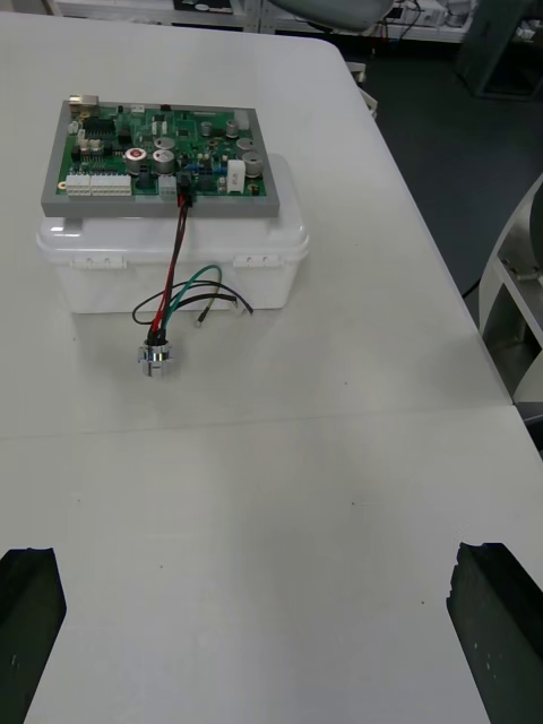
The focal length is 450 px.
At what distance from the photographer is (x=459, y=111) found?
239.3 cm

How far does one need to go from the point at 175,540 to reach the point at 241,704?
0.121 m

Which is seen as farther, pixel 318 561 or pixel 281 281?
pixel 281 281

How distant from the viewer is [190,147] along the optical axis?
16.13 inches

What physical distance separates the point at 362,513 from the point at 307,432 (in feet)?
0.290

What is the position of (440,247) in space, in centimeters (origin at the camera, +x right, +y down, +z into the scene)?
(66.3, -43.5, 169.7)

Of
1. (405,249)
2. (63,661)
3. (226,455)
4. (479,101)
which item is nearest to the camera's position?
(63,661)

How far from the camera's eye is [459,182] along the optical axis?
6.484 ft

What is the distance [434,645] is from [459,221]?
180.1 centimetres

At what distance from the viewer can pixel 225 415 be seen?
1.405 feet

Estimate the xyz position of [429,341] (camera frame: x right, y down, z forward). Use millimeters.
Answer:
(189, -22, 518)

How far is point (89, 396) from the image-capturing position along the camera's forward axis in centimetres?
42.1

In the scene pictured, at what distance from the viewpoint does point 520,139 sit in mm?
2299

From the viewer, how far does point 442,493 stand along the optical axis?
412mm

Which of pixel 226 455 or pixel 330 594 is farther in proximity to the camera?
pixel 226 455

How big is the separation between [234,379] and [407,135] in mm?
2169

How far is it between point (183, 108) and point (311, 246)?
0.226m

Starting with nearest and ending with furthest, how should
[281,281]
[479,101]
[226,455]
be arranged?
1. [226,455]
2. [281,281]
3. [479,101]

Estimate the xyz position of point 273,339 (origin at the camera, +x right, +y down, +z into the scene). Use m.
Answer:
(0.006, -0.022, 0.488)

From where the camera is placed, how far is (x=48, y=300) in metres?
0.479

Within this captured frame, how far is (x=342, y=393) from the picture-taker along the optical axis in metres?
0.461

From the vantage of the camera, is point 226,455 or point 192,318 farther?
point 192,318

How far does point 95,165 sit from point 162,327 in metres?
0.151
